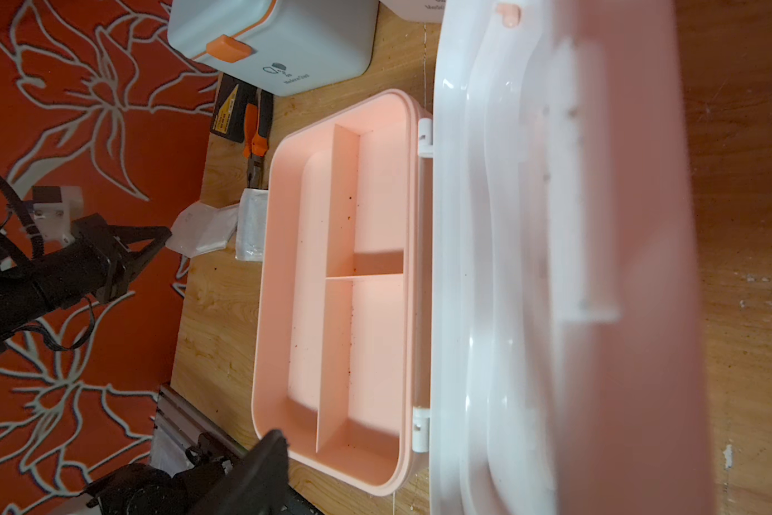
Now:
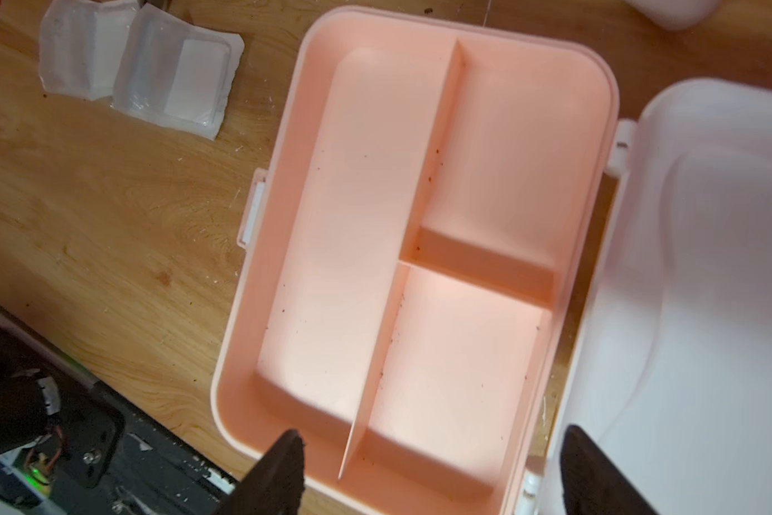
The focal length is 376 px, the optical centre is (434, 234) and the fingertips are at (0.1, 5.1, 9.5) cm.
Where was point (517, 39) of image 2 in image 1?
[361, 104]
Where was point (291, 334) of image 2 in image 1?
[301, 361]
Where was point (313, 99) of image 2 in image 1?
[287, 199]
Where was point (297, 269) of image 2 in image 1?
[299, 314]
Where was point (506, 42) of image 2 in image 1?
[354, 109]
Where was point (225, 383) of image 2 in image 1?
[259, 403]
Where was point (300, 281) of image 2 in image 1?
[300, 322]
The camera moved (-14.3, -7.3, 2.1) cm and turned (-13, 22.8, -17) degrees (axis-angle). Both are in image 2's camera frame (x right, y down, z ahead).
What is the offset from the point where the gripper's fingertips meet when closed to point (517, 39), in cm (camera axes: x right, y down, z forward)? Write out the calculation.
Same point in image 1: (361, 104)
Lens distortion: small
With the camera's turn undone = (361, 104) rotated by (13, -22.8, 17) degrees = (235, -82)
Disparity in x = 235 - 517 = -282 px
Pixels from centre = 235 - 434 = -199 px
Depth = (focal length · move right - pixels from centre · move ahead) / disparity = (376 · (-14.3) - (-199) · 2.1) / (-282) = (-5376.8 - (-417.9)) / (-282) = -4958.9 / (-282) = 17.6 cm
Right of the camera ≈ 3.9 cm
Down from the camera ≈ -8.5 cm
Offset = (right, down, depth) - fingertips = (3.9, -8.5, 17.6) - (0.1, 5.1, 9.5) = (3.8, -13.6, 8.1) cm
Would closing now pinch that exact spot? no
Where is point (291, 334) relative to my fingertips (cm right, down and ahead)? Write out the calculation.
Same point in image 1: (301, 361)
Lens distortion: small
With the camera's turn undone = (301, 361) rotated by (13, -22.8, 17) degrees = (76, 214)
Disparity in x = 76 - 291 = -215 px
Pixels from centre = 76 - 434 = -358 px
Depth = (focal length · move right - pixels from centre · move ahead) / disparity = (376 · (-14.3) - (-358) · 2.1) / (-215) = (-5376.8 - (-751.8)) / (-215) = -4625 / (-215) = 21.5 cm
Right of the camera ≈ -8.2 cm
Down from the camera ≈ 5.3 cm
Offset = (right, down, depth) - fingertips = (-8.2, 5.3, 21.5) - (0.1, 5.1, 9.5) = (-8.3, 0.2, 12.0) cm
Would closing now pinch that exact spot? no
